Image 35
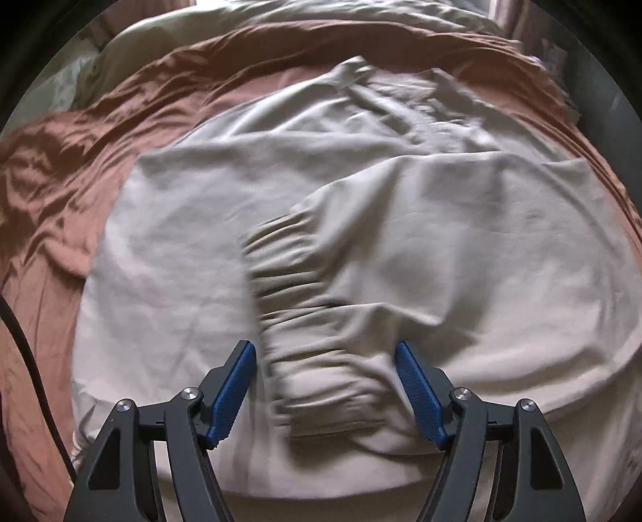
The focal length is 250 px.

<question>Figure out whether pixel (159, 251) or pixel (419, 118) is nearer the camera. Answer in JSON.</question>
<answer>{"answer": "pixel (159, 251)"}</answer>
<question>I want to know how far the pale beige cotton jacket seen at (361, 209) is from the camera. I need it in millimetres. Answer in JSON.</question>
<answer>{"answer_mm": 136}</answer>
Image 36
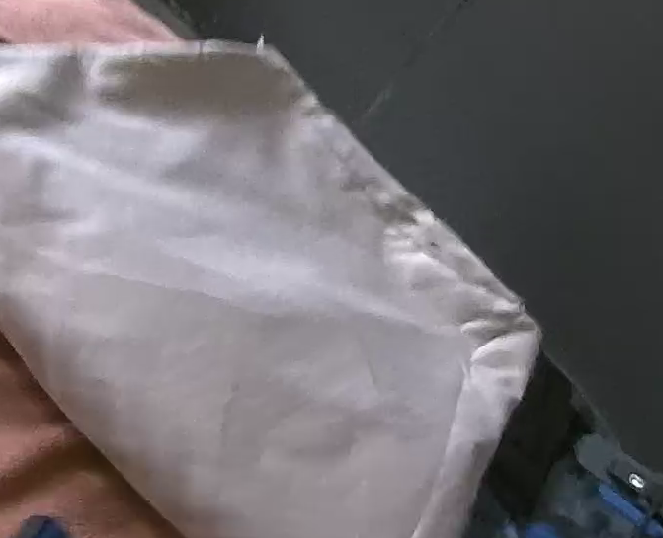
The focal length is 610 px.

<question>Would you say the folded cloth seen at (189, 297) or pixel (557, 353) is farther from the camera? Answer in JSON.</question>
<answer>{"answer": "pixel (557, 353)"}</answer>
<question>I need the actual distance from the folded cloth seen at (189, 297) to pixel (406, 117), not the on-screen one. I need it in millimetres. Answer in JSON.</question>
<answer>{"answer_mm": 1037}</answer>
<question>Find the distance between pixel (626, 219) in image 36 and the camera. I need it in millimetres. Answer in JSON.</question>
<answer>{"answer_mm": 1070}</answer>
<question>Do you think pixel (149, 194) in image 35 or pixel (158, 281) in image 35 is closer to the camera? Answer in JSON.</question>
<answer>{"answer": "pixel (158, 281) in image 35"}</answer>
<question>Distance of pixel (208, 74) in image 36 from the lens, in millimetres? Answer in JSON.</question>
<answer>{"answer_mm": 370}</answer>
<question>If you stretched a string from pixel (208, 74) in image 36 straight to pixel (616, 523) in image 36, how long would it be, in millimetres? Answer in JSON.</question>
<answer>{"answer_mm": 1240}</answer>
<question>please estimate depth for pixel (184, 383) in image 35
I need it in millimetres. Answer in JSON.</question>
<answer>{"answer_mm": 109}</answer>
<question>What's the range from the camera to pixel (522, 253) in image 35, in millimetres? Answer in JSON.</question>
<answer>{"answer_mm": 134}</answer>
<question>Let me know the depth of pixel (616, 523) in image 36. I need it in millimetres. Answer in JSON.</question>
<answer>{"answer_mm": 1140}</answer>
